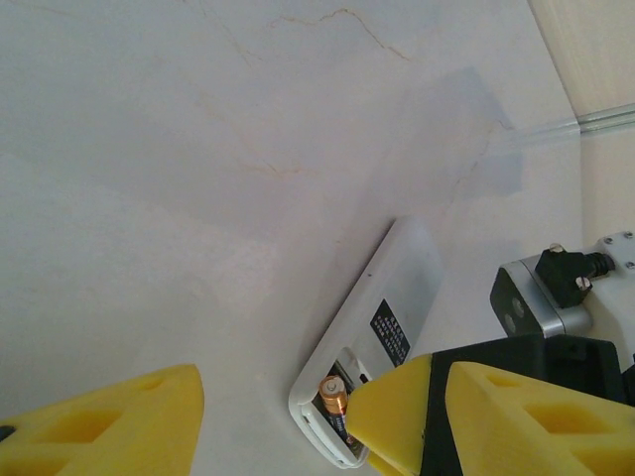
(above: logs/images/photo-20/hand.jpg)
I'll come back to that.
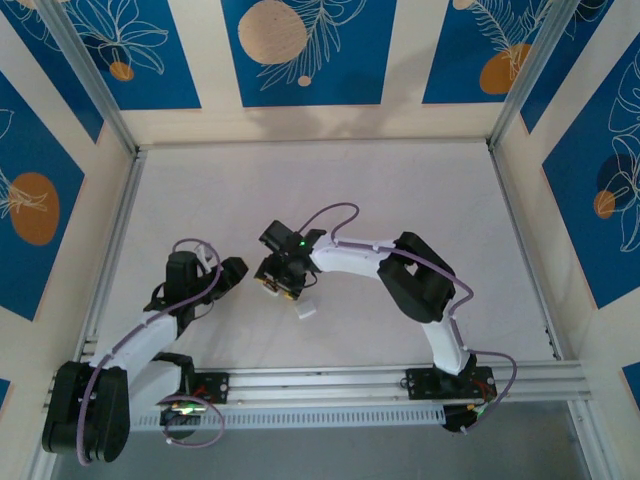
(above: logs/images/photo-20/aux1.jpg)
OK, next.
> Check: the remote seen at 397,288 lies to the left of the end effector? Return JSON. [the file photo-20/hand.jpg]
{"result": false}
